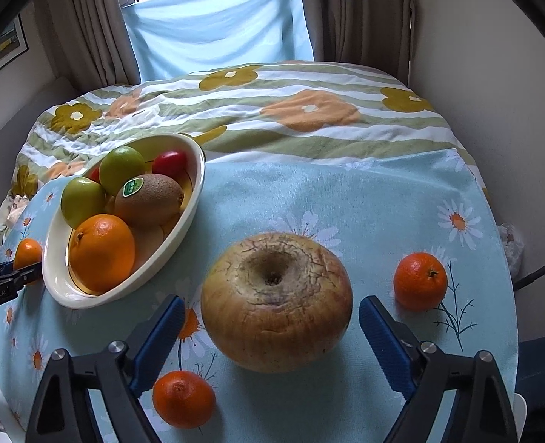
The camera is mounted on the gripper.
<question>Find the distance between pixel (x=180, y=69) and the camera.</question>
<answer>About 117 centimeters.</answer>
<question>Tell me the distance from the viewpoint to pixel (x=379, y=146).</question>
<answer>About 49 centimeters.</answer>
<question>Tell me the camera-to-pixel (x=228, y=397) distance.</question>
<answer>About 11 centimeters.</answer>
